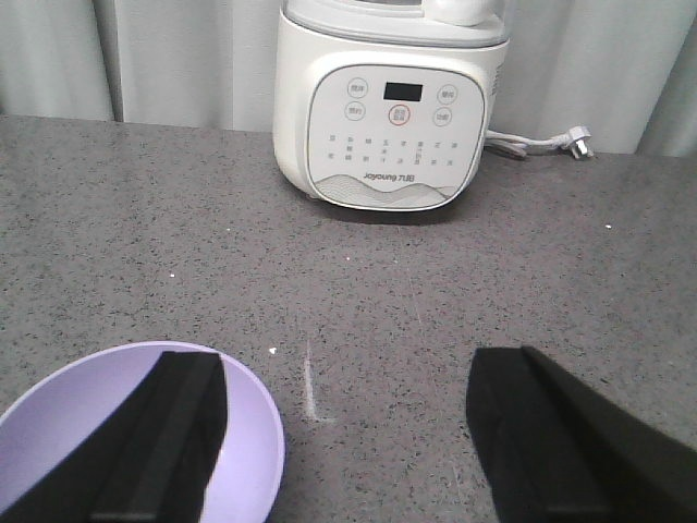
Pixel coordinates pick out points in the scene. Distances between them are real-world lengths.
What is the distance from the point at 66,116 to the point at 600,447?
67.7 cm

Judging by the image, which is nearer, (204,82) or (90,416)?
(90,416)

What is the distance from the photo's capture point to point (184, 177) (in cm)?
54.6

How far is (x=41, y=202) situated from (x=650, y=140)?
0.708 metres

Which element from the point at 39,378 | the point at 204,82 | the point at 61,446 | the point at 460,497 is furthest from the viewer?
the point at 204,82

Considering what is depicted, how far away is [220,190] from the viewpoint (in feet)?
1.752

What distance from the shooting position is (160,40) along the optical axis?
58.0cm

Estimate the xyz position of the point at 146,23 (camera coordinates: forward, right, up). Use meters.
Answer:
(0.568, -0.210, 0.230)

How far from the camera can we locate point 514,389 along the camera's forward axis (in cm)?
9.6

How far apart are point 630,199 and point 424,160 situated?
279 mm

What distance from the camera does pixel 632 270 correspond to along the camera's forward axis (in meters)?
0.493

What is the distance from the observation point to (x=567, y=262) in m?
0.494

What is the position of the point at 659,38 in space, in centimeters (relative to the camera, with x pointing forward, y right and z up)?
(61.4, 35.2, 23.2)

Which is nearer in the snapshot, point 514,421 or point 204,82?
point 514,421

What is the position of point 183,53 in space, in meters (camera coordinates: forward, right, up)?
(0.594, -0.179, 0.208)

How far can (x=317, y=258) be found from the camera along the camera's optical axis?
462 millimetres

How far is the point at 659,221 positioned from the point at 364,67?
36.4 centimetres

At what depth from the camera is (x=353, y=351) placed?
38.3 cm

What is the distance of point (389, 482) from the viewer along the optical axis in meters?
0.308

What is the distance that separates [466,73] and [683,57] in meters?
0.387

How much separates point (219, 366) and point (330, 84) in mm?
355

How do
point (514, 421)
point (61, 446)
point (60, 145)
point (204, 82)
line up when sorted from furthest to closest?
1. point (204, 82)
2. point (60, 145)
3. point (61, 446)
4. point (514, 421)

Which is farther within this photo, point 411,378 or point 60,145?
point 60,145
